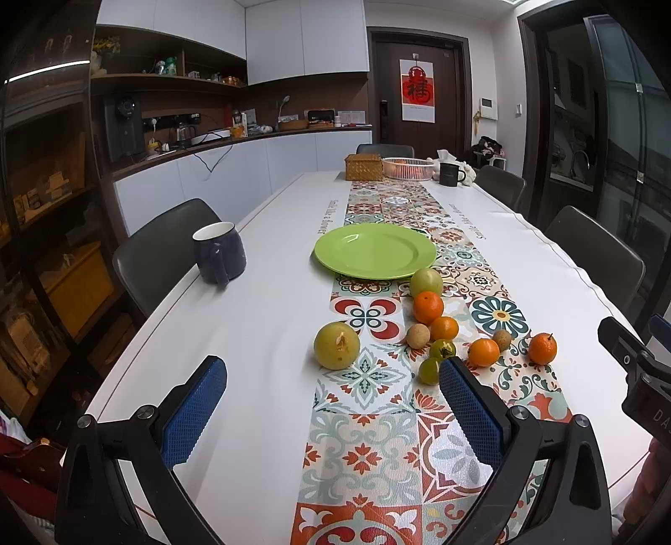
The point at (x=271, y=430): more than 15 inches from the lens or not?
No
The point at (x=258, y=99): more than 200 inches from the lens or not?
No
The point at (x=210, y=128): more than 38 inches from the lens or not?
Yes
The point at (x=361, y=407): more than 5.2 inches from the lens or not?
Yes
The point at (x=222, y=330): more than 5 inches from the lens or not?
Yes
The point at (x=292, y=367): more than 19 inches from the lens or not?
No
